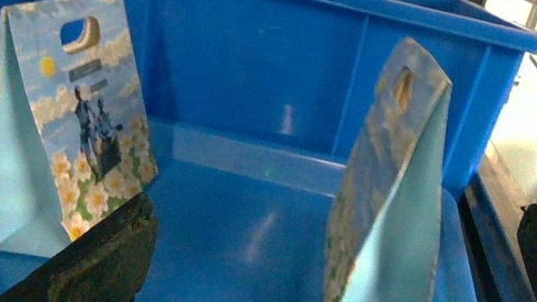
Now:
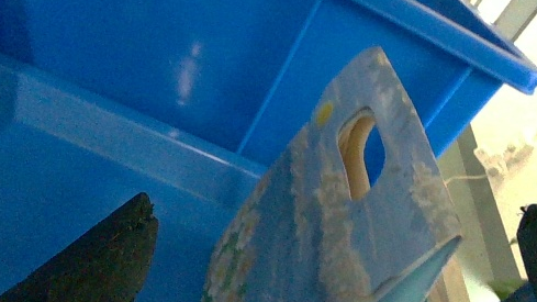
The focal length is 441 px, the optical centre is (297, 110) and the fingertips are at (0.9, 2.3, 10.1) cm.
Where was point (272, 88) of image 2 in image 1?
[348, 95]
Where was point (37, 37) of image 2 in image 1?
[181, 102]
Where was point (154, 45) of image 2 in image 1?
[260, 89]
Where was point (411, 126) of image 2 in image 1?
[427, 60]
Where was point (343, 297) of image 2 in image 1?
[404, 151]
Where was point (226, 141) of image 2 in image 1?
[322, 147]
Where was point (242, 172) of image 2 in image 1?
[336, 166]
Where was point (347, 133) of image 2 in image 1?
[399, 90]
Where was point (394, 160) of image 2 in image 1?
[419, 79]
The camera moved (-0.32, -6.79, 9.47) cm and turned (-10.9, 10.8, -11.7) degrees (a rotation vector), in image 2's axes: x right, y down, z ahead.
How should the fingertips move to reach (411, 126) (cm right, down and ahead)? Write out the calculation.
In image 1: (427, 60)
Lens distortion: small
Corrected for the turn = (427, 60) rotated by (10.9, -10.8, 11.7) degrees = (360, -4)
Disparity in y = -4 - 126 = -130 px
Pixels from centre = -4 - 110 = -114 px
Depth = (focal length * move down - pixels from centre * move ahead) / disparity = (441 * (-6.79) - (-114) * 9.47) / (-130) = (-2994.39 - (-1079.58)) / (-130) = -1914.81 / (-130) = 14.7 cm
Right of the camera = (x - centre x) * depth / focal length = (411 - 297) * 14.7 / 441 = 3.8 cm
Down from the camera = (y - centre y) * depth / focal length = (126 - 110) * 14.7 / 441 = 0.5 cm
Offset = (right, down, depth) - fingertips = (3.8, 0.5, 14.7) - (0.9, 2.3, 10.1) = (2.9, -1.8, 4.6) cm
Between the fingers? no
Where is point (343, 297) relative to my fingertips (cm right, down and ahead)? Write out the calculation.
In image 1: (404, 151)
Lens distortion: small
Corrected for the turn = (404, 151) rotated by (10.9, -10.8, 11.7) degrees = (317, 79)
Disparity in y = 79 - 297 = -218 px
Pixels from centre = 79 - 110 = -31 px
Depth = (focal length * move down - pixels from centre * move ahead) / disparity = (441 * (-6.79) - (-31) * 9.47) / (-218) = (-2994.39 - (-293.57)) / (-218) = -2700.82 / (-218) = 12.4 cm
Right of the camera = (x - centre x) * depth / focal length = (343 - 297) * 12.4 / 441 = 1.3 cm
Down from the camera = (y - centre y) * depth / focal length = (297 - 110) * 12.4 / 441 = 5.3 cm
Offset = (right, down, depth) - fingertips = (1.3, 5.3, 12.4) - (0.9, 2.3, 10.1) = (0.4, 3.0, 2.3) cm
Between the fingers? no
